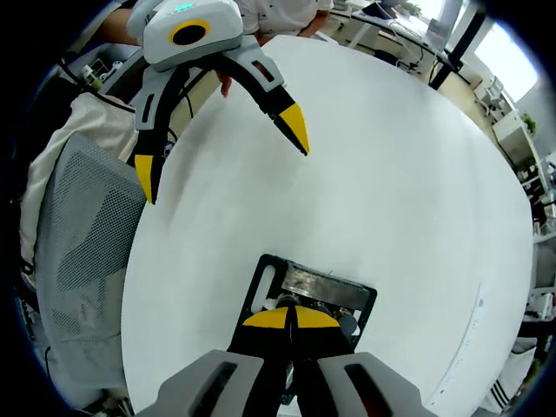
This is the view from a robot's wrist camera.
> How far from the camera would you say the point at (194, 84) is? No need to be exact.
~1.17 m
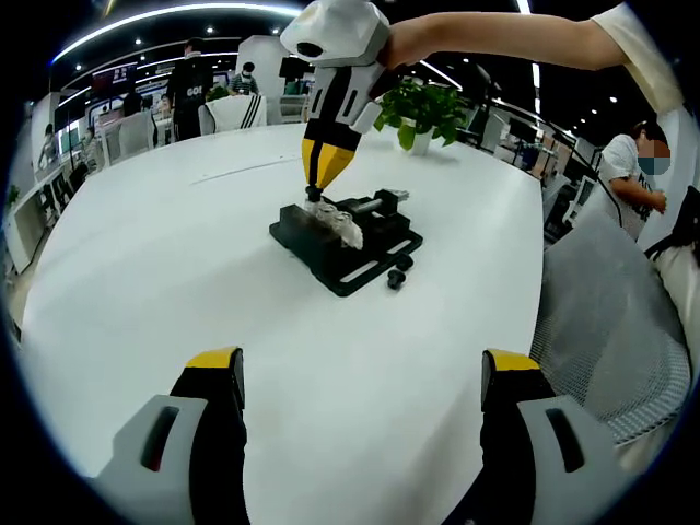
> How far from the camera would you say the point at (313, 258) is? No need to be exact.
~0.22 m
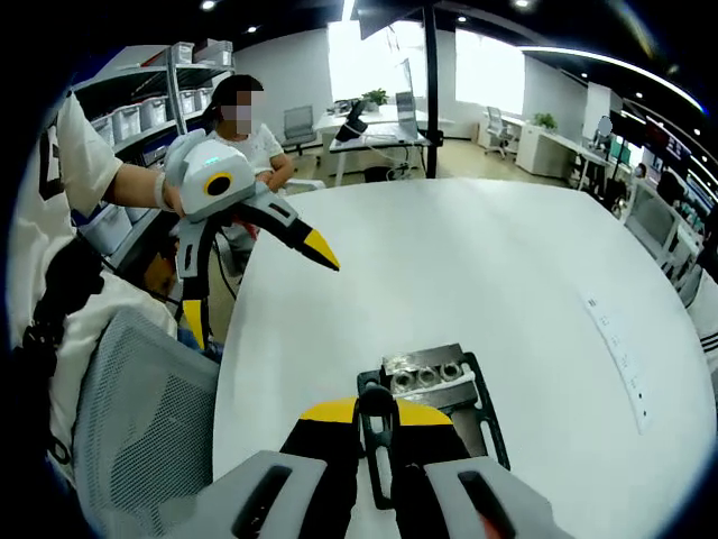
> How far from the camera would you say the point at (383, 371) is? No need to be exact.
~0.22 m
